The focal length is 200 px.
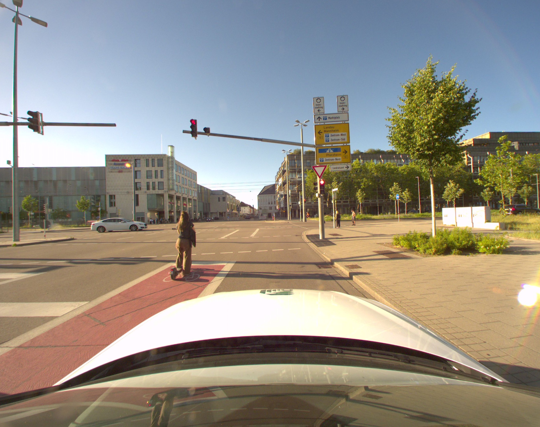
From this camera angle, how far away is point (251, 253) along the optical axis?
304 inches

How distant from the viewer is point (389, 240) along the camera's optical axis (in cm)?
916

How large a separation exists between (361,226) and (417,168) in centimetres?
1199

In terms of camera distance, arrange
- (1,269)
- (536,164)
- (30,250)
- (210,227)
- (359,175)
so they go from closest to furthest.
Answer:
(1,269) < (30,250) < (210,227) < (359,175) < (536,164)

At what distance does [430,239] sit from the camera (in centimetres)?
620

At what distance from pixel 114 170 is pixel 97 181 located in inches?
226

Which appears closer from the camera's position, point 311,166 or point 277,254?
point 277,254

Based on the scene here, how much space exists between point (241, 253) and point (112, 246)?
24.3ft

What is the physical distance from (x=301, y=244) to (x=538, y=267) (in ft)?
22.8

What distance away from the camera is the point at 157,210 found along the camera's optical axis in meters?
63.3

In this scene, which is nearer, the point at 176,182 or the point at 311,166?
the point at 311,166

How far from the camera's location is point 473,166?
2686 inches

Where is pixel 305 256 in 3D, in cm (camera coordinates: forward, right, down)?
(707, 111, 153)

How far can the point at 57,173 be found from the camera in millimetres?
59235

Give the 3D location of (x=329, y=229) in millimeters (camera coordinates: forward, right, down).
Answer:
(16751, 4607, 1417)

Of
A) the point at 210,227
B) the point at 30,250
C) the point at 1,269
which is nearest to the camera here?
the point at 1,269

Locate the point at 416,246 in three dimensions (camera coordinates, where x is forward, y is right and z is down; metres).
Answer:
(6.78, 4.79, 1.15)

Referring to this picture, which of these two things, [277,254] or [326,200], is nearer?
[277,254]

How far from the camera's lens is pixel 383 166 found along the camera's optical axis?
194 feet

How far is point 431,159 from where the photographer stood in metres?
7.28

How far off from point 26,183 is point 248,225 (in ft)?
252

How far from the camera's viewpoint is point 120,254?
793cm

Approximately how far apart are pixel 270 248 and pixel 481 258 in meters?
6.58
